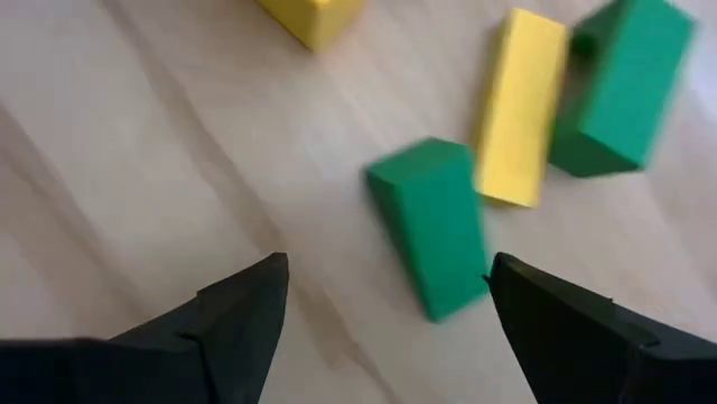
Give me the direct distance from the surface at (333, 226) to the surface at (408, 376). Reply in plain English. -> Straight-line distance, the surface at (333, 226) to the surface at (408, 376): 2.4 inches.
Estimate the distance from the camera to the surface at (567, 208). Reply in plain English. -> The image puts the surface at (567, 208) at a depth of 5.9 inches.
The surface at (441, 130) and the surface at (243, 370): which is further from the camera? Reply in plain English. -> When the surface at (441, 130) and the surface at (243, 370) are compared by camera distance, the farther is the surface at (441, 130).
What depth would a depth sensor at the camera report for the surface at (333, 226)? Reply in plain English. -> The range from the camera to the surface at (333, 226) is 5.1 inches.
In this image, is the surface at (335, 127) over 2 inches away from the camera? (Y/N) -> Y
